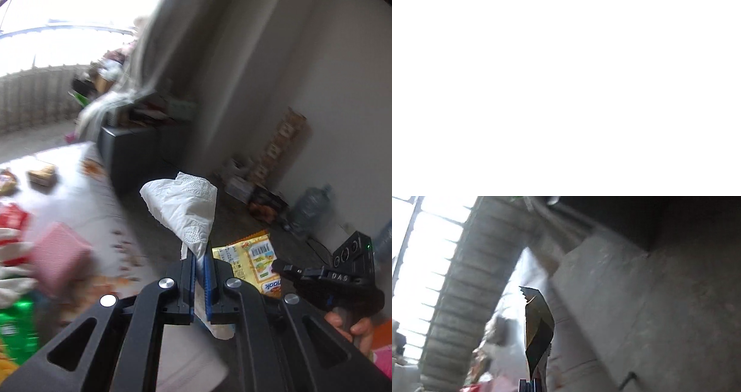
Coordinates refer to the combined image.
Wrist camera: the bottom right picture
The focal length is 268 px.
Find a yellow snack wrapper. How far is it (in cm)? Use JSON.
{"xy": [537, 329], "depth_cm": 13.4}
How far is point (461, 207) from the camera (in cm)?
193.4
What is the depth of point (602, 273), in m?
1.16
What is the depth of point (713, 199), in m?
0.66
